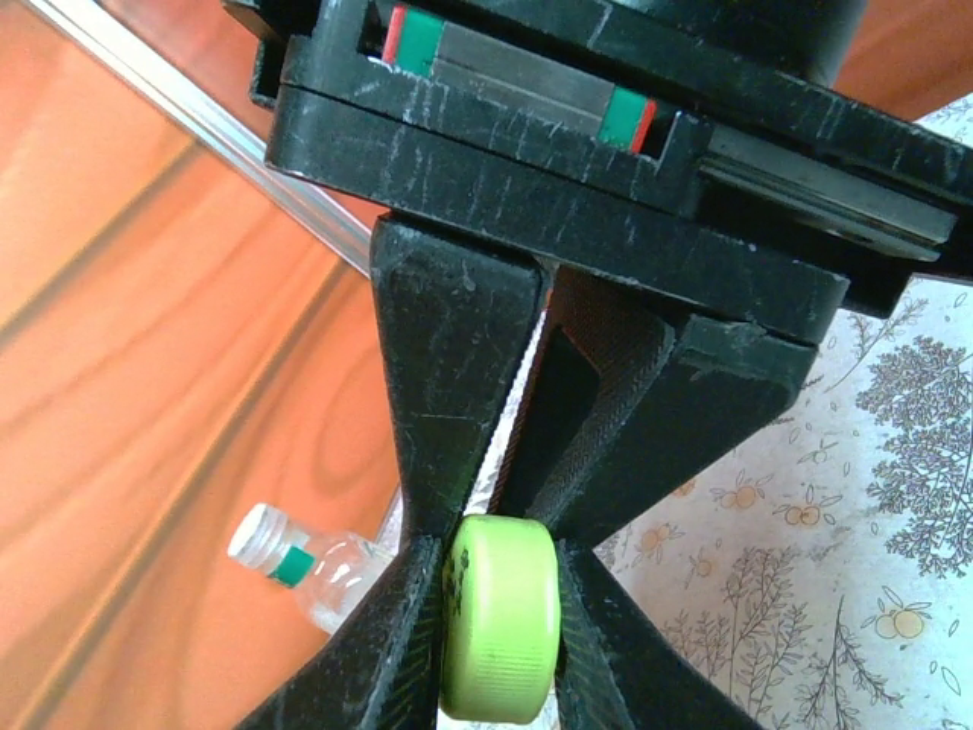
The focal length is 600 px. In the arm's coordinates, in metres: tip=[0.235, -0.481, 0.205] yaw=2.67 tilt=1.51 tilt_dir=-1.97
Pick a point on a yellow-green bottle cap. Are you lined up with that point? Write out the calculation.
Yellow-green bottle cap: at (502, 616)
Going straight down, the gripper lands at: (498, 568)
Offset right in the picture ~ 0.007 m
Offset up in the picture ~ -0.016 m
Picture right, in the arm's axes = (cos(yaw), sin(yaw)) = (cos(2.67), sin(2.67)) = (-0.891, 0.454)
Picture up, in the arm's axes = (-sin(yaw), cos(yaw)) = (-0.454, -0.891)
Move = offset right * picture right + offset up * picture up = 0.007 * (-0.891, 0.454) + (-0.016) * (-0.454, -0.891) = (0.001, 0.017) m
Goal = tip + move = (0.235, -0.481) + (0.001, 0.017) = (0.236, -0.464) m
Distance to move = sqrt(0.001**2 + 0.017**2) = 0.017 m
Lined up (within 0.02 m)? 0.017 < 0.02, so yes
